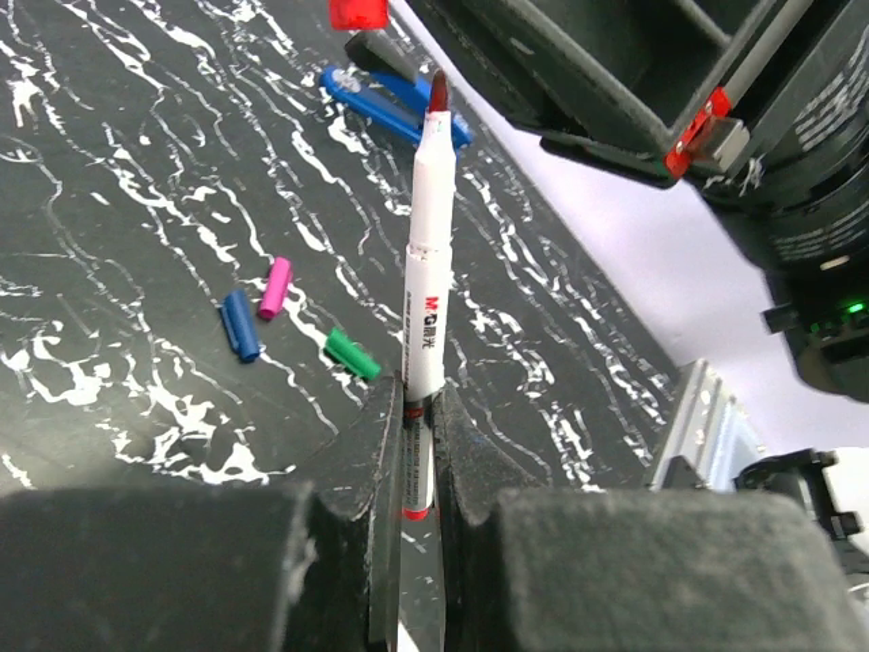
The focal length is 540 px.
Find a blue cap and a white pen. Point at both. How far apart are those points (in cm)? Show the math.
Blue cap: pixel (236, 315), depth ≈ 31.0 cm
White pen: pixel (427, 268), depth ≈ 11.4 cm
Offset across the image ≈ 11.0 cm
Depth offset = 31.0 - 11.4 = 19.6 cm
Distance = √(offset across the image² + depth offset²) = √(11.0² + 19.6²) = 22.5 cm
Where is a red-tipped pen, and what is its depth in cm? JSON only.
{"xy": [439, 102], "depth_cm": 9.9}
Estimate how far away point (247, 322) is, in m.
0.311
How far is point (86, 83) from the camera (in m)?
0.333
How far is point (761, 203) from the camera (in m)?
0.168
